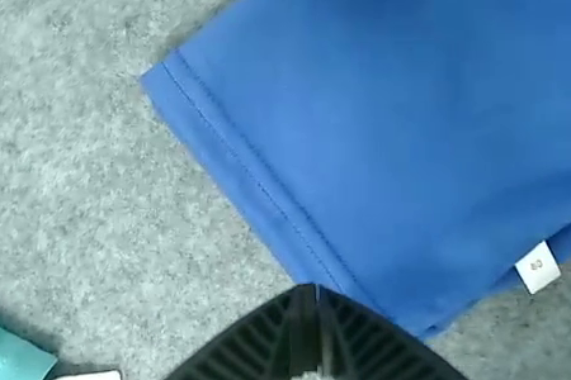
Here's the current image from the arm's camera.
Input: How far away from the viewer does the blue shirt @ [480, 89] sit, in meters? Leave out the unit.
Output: 0.215
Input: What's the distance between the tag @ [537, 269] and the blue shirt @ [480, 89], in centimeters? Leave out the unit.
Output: 7.5
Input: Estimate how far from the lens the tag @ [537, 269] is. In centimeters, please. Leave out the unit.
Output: 22.8
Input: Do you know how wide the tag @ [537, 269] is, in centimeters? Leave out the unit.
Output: 1.5
